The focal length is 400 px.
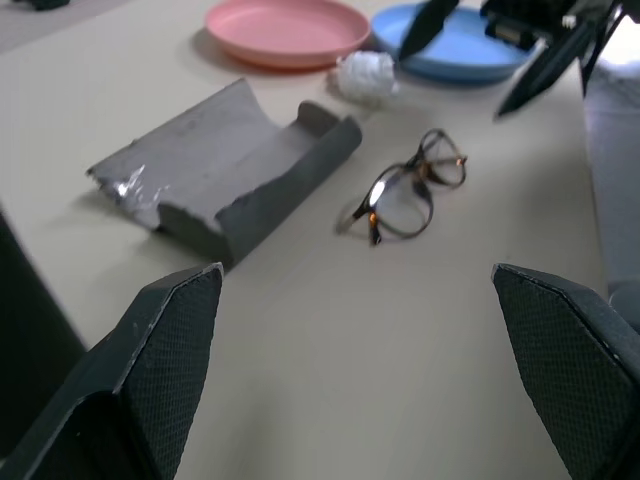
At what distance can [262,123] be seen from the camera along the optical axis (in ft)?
1.089

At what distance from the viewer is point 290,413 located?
0.171m

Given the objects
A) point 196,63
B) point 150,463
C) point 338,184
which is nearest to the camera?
point 150,463

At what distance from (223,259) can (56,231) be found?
11.3 cm

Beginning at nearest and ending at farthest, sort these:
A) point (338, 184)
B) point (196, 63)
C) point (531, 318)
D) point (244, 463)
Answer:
point (531, 318) < point (244, 463) < point (338, 184) < point (196, 63)

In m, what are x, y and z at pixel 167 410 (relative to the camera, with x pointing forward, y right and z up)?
(0.067, -0.026, -0.029)

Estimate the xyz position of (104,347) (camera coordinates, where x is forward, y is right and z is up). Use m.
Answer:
(0.061, -0.034, -0.016)

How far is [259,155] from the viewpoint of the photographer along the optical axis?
0.305 m

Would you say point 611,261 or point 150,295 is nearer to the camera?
point 150,295

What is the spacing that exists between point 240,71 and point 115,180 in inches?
8.37

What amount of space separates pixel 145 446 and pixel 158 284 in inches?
1.20

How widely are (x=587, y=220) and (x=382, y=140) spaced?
0.161 metres

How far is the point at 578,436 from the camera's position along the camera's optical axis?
6.8cm

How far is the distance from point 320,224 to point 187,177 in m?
0.102

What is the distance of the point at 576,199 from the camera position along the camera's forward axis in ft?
0.947

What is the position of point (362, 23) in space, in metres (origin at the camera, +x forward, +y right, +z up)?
(0.454, 0.048, 0.255)

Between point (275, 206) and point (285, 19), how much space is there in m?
0.369

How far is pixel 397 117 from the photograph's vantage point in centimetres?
35.4

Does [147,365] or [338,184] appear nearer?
[147,365]

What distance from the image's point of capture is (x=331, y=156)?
0.894ft

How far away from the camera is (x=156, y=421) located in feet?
0.208

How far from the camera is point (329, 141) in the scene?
267mm
